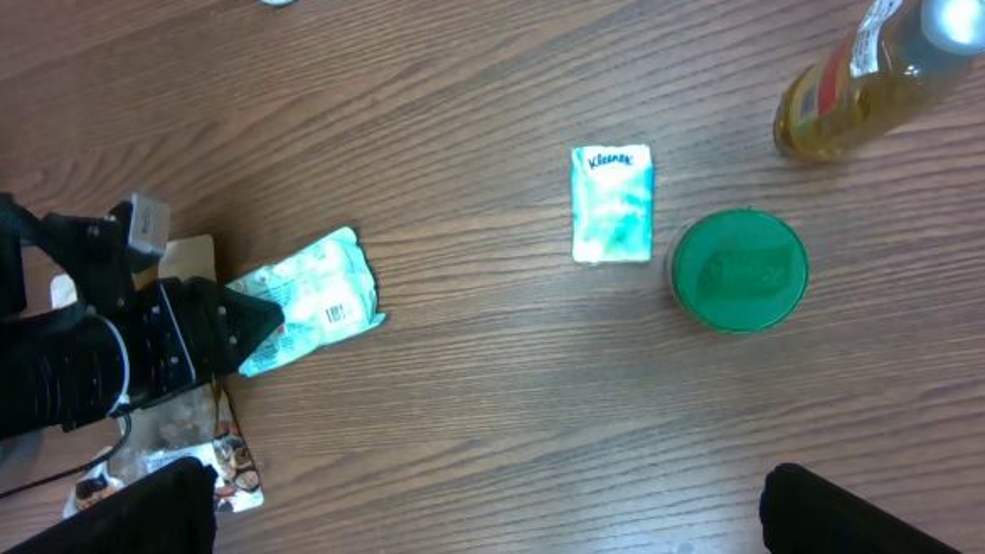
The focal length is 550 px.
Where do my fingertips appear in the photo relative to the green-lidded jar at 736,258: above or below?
below

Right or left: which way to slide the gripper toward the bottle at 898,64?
right

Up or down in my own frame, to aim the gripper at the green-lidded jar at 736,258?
down

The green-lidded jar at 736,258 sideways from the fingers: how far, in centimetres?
right by 12.0

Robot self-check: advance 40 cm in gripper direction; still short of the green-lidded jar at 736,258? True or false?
false

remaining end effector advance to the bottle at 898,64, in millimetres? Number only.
161

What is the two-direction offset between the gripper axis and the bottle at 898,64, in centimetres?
right by 15.6 / up by 6.3

